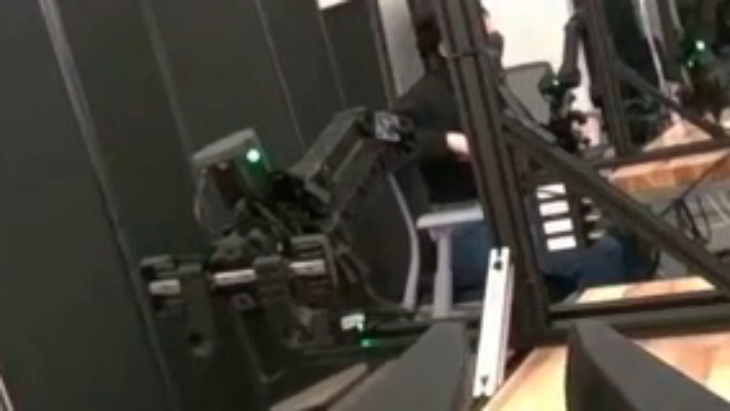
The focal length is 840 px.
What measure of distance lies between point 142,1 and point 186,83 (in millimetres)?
309

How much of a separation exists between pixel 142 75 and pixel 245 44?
589 millimetres

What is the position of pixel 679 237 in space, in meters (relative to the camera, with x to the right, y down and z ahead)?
(0.281, 0.028, 0.722)

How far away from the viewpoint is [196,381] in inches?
113.14

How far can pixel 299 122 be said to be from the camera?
142.69 inches

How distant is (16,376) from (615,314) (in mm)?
1973

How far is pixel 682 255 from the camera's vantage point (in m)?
0.723

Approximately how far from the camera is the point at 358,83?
3.878m

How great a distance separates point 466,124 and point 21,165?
1967mm

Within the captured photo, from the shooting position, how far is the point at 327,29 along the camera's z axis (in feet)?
12.866

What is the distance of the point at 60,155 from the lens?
2571 millimetres

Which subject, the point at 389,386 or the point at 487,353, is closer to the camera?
the point at 389,386

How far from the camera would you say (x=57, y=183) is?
2545 mm

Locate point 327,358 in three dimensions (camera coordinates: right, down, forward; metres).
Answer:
(-0.039, 0.170, 0.936)

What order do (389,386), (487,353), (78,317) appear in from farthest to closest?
(78,317), (487,353), (389,386)

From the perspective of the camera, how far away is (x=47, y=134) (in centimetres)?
253.8

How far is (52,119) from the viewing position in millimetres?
2565

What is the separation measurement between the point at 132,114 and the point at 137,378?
852mm

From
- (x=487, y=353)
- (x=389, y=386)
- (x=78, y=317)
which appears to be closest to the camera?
(x=389, y=386)

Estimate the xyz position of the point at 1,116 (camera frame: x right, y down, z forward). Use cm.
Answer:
(-99.4, -24.3, 242.5)

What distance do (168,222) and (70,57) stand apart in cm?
60.0

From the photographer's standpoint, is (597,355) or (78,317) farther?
(78,317)
